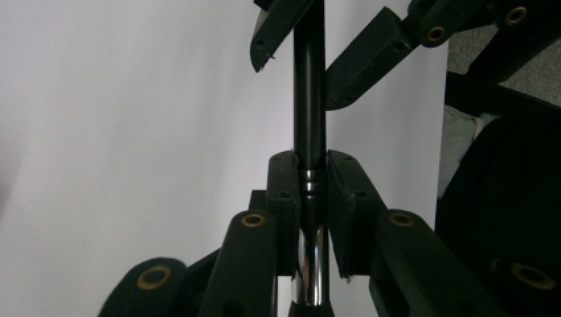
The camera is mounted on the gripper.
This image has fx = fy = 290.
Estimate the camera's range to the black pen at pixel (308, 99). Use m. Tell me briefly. Looking through the camera, the black pen at pixel (308, 99) is about 0.09m away.
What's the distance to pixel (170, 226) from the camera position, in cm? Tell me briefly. In camera coordinates, pixel (170, 226) has a depth of 20cm.
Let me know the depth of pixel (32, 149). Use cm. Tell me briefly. Looking through the camera, pixel (32, 149) is about 21cm away.
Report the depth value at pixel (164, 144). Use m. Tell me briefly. Pixel (164, 144) appears at a camera distance of 0.21m.
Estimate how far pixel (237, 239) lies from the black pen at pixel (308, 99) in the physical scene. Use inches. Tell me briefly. The segment joining the black pen at pixel (308, 99) and pixel (237, 239) has a length of 2in.
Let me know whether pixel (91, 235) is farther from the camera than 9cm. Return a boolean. True
